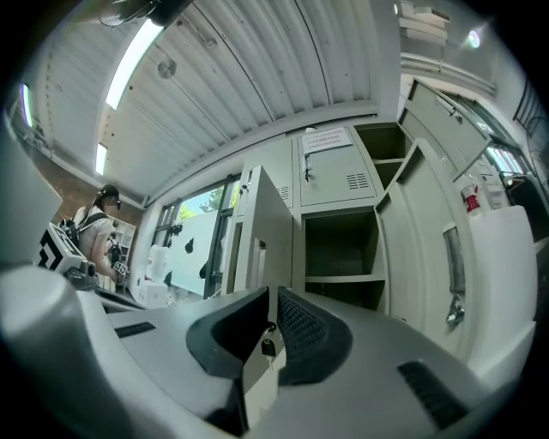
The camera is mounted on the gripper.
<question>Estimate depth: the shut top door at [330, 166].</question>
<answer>46.9 cm</answer>
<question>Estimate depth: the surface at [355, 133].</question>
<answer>47.5 cm</answer>
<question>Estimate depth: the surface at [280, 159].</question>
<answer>59.7 cm</answer>
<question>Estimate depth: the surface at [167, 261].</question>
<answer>137.0 cm</answer>
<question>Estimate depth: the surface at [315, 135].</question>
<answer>56.4 cm</answer>
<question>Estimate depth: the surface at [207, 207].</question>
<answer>206.6 cm</answer>
